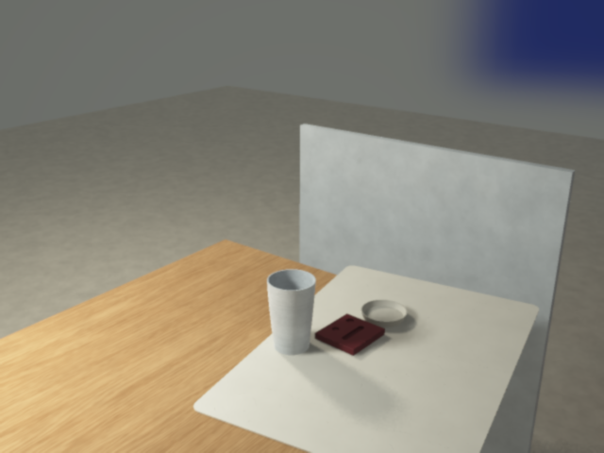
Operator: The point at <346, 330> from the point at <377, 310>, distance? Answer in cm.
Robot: 11.0 cm
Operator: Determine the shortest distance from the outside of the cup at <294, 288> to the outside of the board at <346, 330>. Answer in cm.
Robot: 1.5 cm
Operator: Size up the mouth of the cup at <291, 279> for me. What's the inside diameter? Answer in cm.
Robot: 7.7 cm
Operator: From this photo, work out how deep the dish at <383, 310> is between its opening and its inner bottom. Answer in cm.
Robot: 1.1 cm
